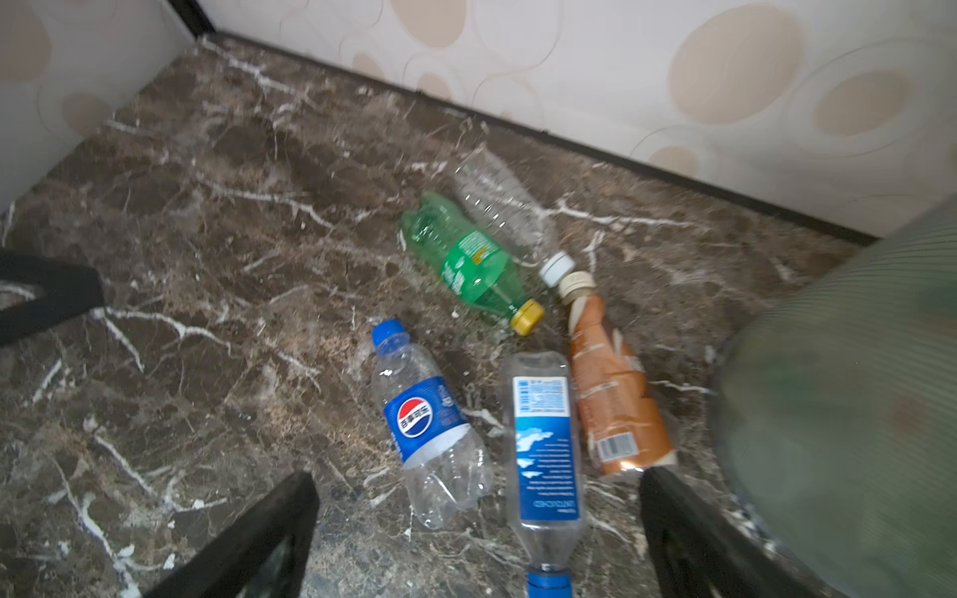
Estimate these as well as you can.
[request] What is the longest dimension of the green bottle at 466,258? Use centimeters.
[reply] Approx. 14.8cm.
[request] Could a parallel gripper set to 10cm close around the green bottle at 466,258?
[reply] Yes.
[request] Which has the lower depth value, the green bottle at 466,258 or the blue-capped bottle at 446,462?
[reply] The blue-capped bottle.
[request] What distance separates the blue cap at 390,329 from the camera? Use centimeters.
[reply] Approx. 30.0cm.
[request] Please give distance of the blue cap at 390,329 from the green bottle at 466,258. Use centimeters.
[reply] Approx. 9.0cm.
